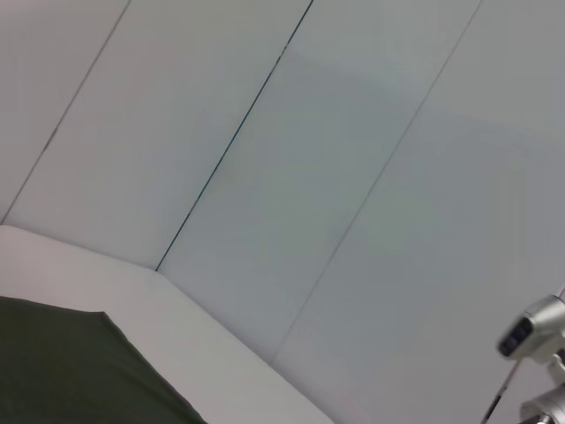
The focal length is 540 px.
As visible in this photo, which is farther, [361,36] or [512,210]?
[361,36]

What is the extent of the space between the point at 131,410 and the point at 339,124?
738mm

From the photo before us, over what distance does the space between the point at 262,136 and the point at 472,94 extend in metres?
0.452

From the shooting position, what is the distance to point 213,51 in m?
1.125

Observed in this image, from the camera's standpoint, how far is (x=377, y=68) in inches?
44.12

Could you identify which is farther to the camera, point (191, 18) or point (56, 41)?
point (191, 18)

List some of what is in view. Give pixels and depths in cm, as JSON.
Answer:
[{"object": "shirt", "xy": [71, 372], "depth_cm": 59.2}]

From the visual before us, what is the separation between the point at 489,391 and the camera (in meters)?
0.857

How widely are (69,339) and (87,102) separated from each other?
1.600ft

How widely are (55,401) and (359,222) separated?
2.195 ft

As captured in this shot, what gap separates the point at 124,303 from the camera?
91.3cm

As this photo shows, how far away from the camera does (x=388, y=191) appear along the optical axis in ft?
3.406

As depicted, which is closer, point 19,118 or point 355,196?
point 19,118

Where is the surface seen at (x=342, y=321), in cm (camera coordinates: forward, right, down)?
(101.0, 12.5, 20.0)

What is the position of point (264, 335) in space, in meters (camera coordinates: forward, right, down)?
(1.084, -0.024, 0.242)

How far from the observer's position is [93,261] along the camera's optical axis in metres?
1.044

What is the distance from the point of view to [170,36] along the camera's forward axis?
104.6cm

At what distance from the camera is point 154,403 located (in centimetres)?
62.5
